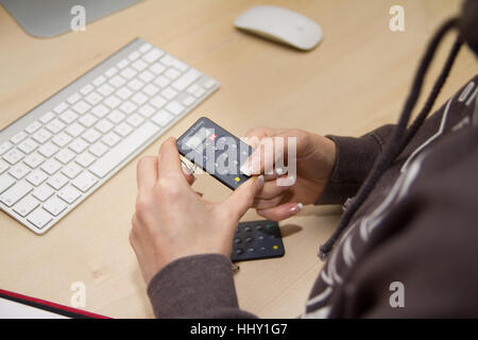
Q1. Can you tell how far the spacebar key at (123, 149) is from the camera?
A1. 67.8 centimeters.

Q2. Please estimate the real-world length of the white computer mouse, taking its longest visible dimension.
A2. 10.7 centimeters.

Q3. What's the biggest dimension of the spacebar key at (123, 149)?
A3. 8.4 centimeters.

